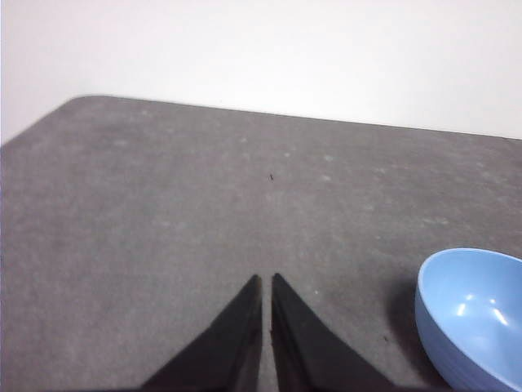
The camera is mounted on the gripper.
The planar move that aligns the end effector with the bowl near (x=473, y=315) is 0.16 metres right and 0.12 metres down.
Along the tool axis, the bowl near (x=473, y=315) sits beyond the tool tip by 0.14 metres.
